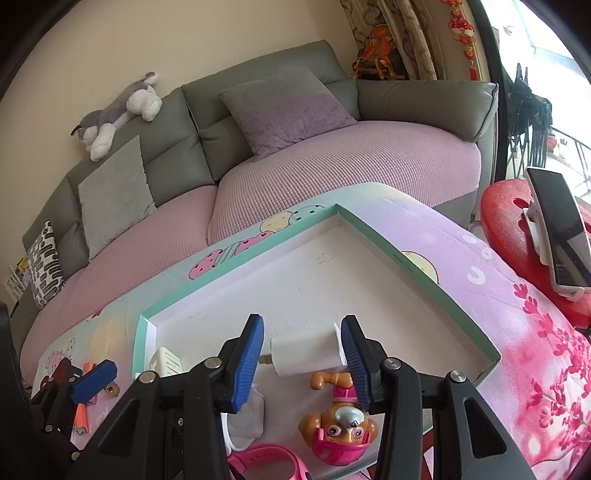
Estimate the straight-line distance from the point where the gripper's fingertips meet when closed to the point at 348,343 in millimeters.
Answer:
37

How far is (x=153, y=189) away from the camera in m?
0.753

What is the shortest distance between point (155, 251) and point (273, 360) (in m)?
0.468

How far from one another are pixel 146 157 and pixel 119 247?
453 mm

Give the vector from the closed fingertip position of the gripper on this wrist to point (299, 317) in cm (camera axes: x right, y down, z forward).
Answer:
(-0.1, 1.4, 7.1)

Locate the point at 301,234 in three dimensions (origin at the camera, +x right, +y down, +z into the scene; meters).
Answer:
(0.003, -0.030, 0.262)

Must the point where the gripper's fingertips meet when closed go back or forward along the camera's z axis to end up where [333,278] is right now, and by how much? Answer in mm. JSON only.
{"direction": "forward", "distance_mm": 91}

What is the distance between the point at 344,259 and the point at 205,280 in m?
0.160

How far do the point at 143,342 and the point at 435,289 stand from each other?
0.310m

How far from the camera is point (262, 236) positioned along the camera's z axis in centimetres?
32.6

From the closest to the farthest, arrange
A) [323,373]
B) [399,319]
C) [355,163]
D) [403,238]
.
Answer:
[323,373] → [399,319] → [403,238] → [355,163]

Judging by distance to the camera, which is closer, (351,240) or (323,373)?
(323,373)

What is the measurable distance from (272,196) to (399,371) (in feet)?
1.393

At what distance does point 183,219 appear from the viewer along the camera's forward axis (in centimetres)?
55.4

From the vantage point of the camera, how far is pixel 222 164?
822 mm

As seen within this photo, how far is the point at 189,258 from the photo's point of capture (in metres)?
0.361

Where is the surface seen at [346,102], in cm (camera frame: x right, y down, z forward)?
(21.2, -71.2, 82.6)

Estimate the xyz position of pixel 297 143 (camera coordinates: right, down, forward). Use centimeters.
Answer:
(-0.7, -39.5, 69.4)

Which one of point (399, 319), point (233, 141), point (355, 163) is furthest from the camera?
point (233, 141)

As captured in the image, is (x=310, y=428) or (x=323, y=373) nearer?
(x=310, y=428)

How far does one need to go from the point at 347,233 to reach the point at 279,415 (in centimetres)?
19.9

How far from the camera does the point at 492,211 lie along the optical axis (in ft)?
0.720

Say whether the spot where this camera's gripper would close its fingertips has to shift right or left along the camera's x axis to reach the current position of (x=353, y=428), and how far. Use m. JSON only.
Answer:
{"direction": "right", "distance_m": 0.028}

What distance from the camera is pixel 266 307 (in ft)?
0.724

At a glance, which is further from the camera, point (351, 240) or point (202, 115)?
point (202, 115)

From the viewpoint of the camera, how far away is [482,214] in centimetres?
22.9

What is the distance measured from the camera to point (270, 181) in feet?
1.584
